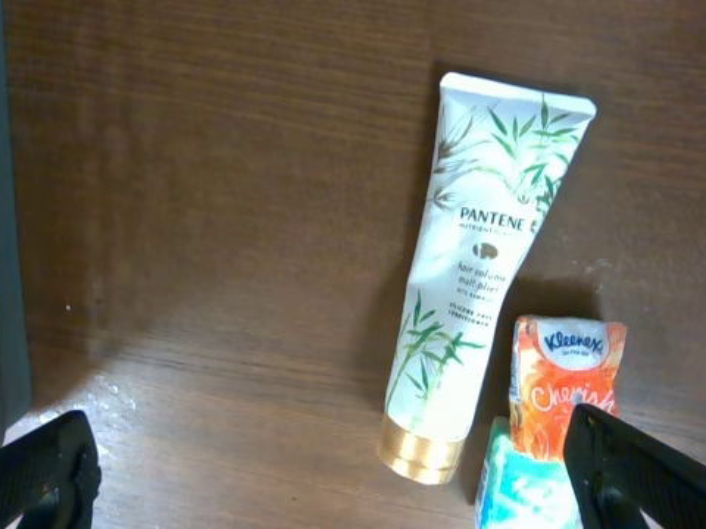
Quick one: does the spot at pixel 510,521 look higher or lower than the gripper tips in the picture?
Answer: lower
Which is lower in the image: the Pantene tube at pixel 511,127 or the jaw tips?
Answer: the jaw tips
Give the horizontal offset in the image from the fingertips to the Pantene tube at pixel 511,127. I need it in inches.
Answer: 3.4 right
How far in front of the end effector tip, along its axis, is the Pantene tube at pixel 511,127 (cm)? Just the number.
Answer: 16.9
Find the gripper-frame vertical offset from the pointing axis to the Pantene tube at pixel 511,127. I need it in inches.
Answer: 1.2 up
